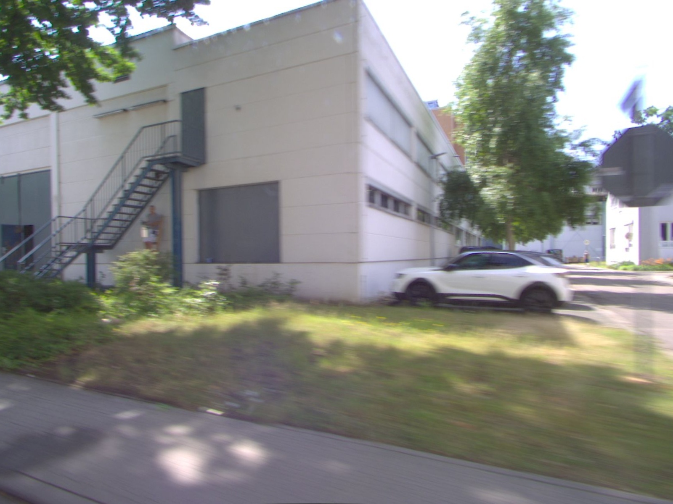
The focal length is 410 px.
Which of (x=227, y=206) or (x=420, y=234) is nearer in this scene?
(x=227, y=206)

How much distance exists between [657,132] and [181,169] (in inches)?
442

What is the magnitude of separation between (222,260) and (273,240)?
1.93 meters

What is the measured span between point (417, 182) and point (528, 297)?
28.3 ft

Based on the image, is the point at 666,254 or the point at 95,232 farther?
the point at 666,254

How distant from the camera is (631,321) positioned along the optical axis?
1010cm

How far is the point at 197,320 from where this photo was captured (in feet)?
24.9

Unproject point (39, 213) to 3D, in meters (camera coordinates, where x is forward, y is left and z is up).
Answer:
(16.36, 12.22, 1.55)

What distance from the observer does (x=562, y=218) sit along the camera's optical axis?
1742cm

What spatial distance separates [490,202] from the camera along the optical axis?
15.3 meters

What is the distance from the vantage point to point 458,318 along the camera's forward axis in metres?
8.74

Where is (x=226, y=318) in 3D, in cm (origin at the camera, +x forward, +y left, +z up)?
(756, 205, -120)

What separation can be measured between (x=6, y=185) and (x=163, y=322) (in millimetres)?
15507

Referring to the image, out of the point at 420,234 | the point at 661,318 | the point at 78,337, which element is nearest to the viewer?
the point at 78,337

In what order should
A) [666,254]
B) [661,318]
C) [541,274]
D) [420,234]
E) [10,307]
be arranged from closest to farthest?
1. [10,307]
2. [541,274]
3. [661,318]
4. [420,234]
5. [666,254]

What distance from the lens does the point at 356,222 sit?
10806mm

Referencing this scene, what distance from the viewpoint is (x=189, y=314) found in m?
8.01

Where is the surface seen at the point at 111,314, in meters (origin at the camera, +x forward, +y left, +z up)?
(8.04, 4.53, -1.21)

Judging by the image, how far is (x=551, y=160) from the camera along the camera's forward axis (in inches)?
621

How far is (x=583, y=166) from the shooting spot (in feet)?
51.9

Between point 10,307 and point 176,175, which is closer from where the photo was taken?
point 10,307

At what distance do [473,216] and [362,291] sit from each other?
9607 mm

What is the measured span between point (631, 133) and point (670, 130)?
1.14 feet
